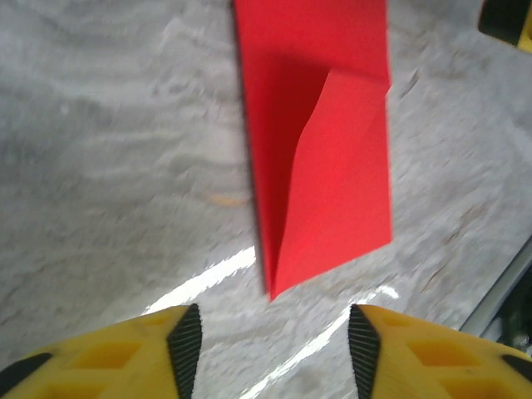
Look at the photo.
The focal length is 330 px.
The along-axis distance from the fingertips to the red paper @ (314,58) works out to 8.8 cm.
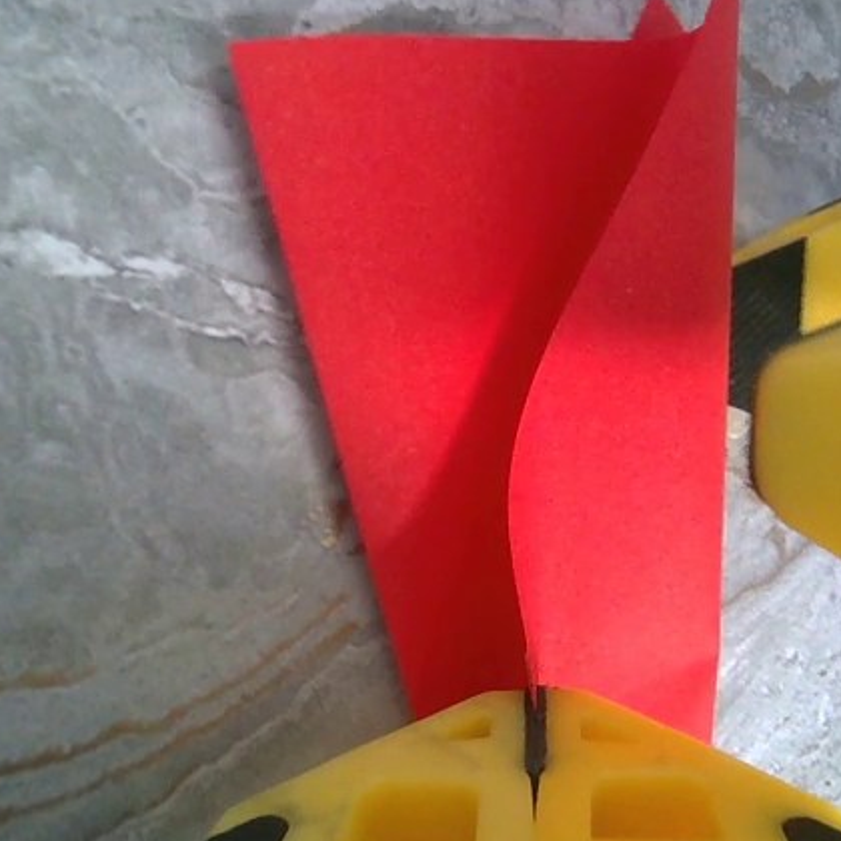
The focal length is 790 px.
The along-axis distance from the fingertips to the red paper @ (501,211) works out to 2.7 cm.
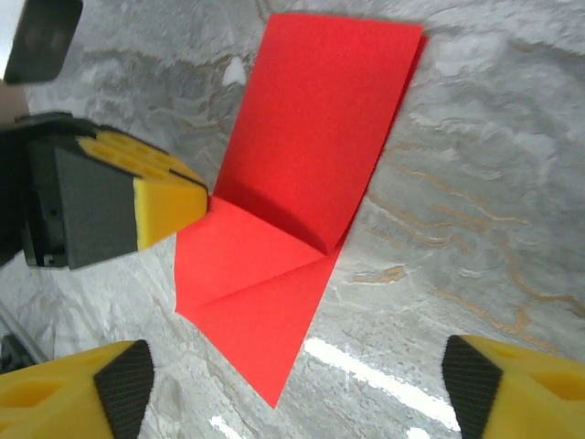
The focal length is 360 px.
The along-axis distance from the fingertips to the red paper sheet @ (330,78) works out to 11.1 cm.
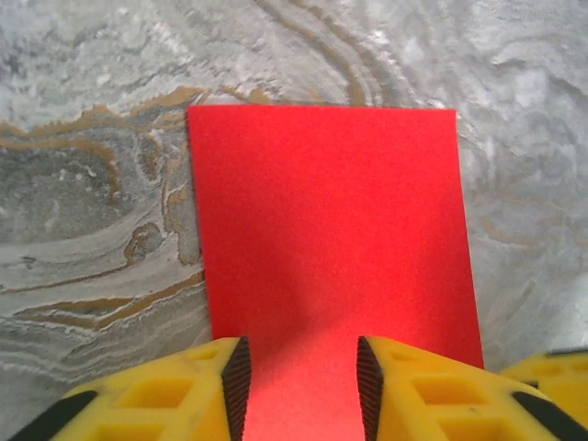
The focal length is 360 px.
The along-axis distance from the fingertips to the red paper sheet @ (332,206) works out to 3.0 cm.
